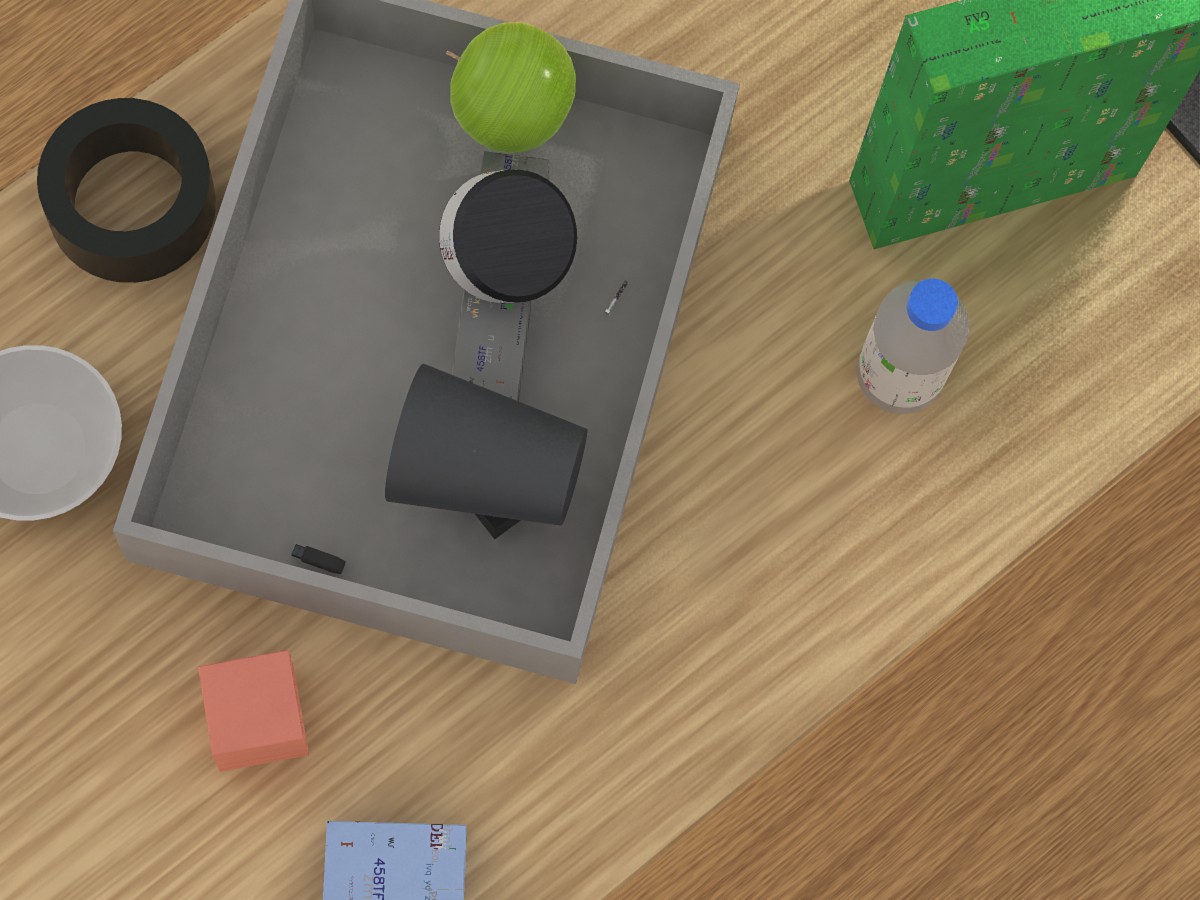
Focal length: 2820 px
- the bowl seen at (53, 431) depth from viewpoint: 1.84 m
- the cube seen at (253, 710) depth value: 1.74 m
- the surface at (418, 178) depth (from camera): 1.90 m
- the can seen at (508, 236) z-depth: 1.80 m
